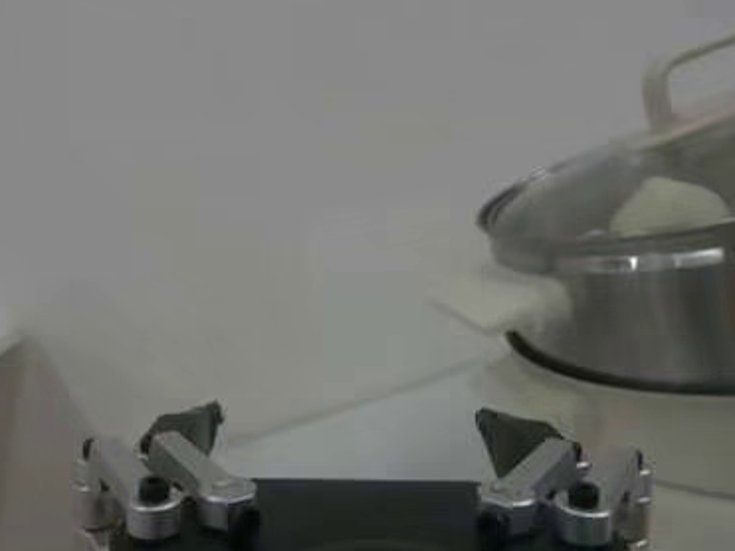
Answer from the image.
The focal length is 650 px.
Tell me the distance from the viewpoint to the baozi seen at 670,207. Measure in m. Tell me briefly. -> 0.425m.
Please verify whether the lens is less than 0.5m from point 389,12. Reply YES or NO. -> NO
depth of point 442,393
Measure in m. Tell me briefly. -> It's about 0.689m away.
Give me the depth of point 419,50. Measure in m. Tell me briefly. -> The camera is 0.653m from point 419,50.
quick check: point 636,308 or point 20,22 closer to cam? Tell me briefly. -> Closer: point 636,308
